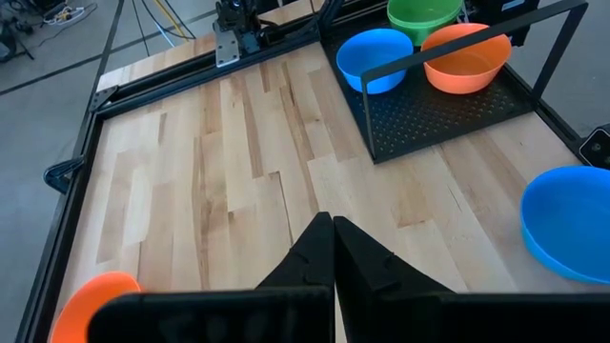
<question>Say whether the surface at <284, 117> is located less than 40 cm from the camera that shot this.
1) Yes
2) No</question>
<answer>2) No</answer>
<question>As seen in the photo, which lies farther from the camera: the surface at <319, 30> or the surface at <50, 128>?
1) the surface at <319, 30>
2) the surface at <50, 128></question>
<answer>2) the surface at <50, 128></answer>
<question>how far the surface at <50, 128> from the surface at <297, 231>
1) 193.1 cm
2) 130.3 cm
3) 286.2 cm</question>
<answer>3) 286.2 cm</answer>
